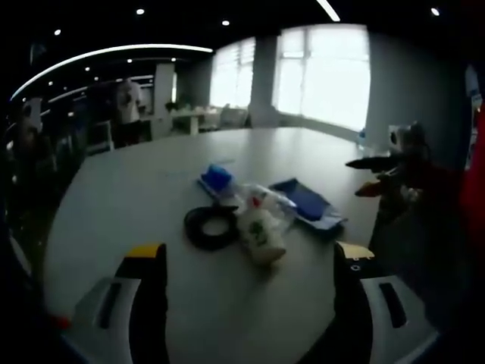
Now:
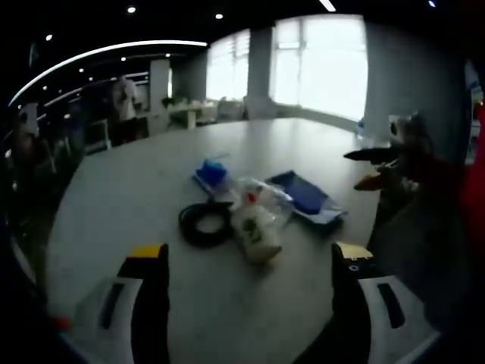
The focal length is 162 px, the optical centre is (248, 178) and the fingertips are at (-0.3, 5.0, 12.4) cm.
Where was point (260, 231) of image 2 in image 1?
[266, 234]
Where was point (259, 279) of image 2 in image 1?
[263, 281]
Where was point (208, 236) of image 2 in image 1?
[213, 239]
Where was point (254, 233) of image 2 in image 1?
[260, 235]
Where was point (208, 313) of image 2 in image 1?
[211, 314]
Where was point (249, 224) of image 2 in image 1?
[255, 226]
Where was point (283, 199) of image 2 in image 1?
[286, 205]
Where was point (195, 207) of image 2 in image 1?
[200, 210]
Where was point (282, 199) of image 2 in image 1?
[285, 205]
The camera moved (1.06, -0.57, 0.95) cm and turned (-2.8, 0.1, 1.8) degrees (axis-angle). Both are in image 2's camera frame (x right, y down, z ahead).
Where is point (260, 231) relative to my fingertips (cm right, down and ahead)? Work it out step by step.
Match in image 1: (266, 234)
Lens distortion: small
With the camera's turn undone = (266, 234) rotated by (2.8, -0.1, -1.8) degrees = (267, 225)
Disparity in x = 267 − 260 = 7 px, too small to triangulate
Depth by eye ≈ 22.4 cm
Right of the camera ≈ 1.6 cm
Down from the camera ≈ 7.7 cm
From the fingertips = (right, down, depth) − fingertips = (1.6, 7.7, 22.4) − (-0.3, 5.0, 12.4) = (1.9, 2.7, 10.0) cm
If I closed now, would that point be between the fingertips? no
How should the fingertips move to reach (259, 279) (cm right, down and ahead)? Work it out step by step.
Match in image 1: (263, 281)
Lens distortion: too large to triangulate
Depth by eye ≈ 20.6 cm
Right of the camera ≈ 1.6 cm
Down from the camera ≈ 15.0 cm
From the fingertips = (right, down, depth) − fingertips = (1.6, 15.0, 20.6) − (-0.3, 5.0, 12.4) = (1.9, 10.0, 8.2) cm
If I closed now, would that point be between the fingertips? no
